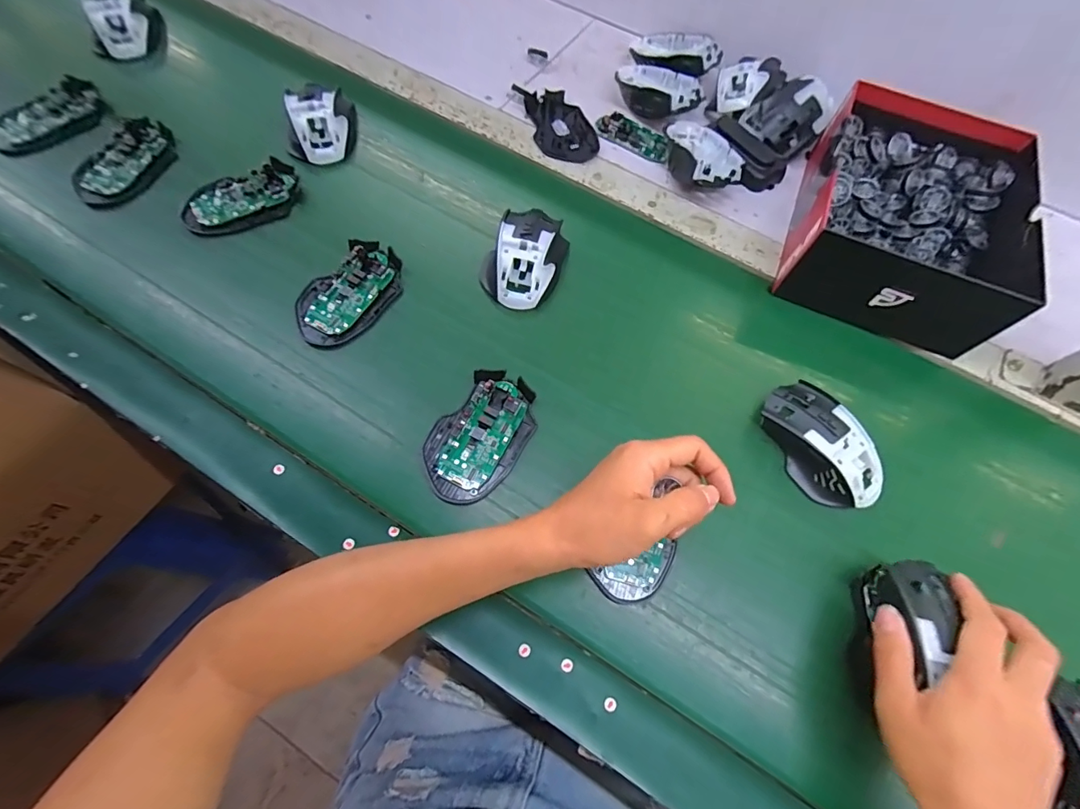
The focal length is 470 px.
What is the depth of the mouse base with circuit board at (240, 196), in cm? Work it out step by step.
Opposite edges: (186, 226), (299, 177)
Physical size: about 12.5 cm
Size in the image = sqrt((299 - 186)^2 + (226 - 177)^2) = 123 px
Distance from the camera = focal length * physical size / size in the image = 470 * 12.5 / 123 = 47.8 cm
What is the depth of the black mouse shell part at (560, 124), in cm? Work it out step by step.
Opposite edges: (517, 85), (571, 162)
Physical size: about 11.3 cm
Size in the image = sqrt((571 - 517)^2 + (162 - 85)^2) = 94 px
Distance from the camera = focal length * physical size / size in the image = 470 * 11.3 / 94 = 56.5 cm
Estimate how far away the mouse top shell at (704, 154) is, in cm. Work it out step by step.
Opposite edges: (667, 162), (744, 162)
Physical size: about 8.7 cm
Size in the image = 744 - 667 = 77 px
Distance from the camera = focal length * physical size / size in the image = 470 * 8.7 / 77 = 53.1 cm
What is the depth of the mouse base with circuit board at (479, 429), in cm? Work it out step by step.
Opposite edges: (523, 379), (435, 495)
Physical size: about 12.2 cm
Size in the image = sqrt((523 - 435)^2 + (495 - 379)^2) = 146 px
Distance from the camera = focal length * physical size / size in the image = 470 * 12.2 / 146 = 39.3 cm
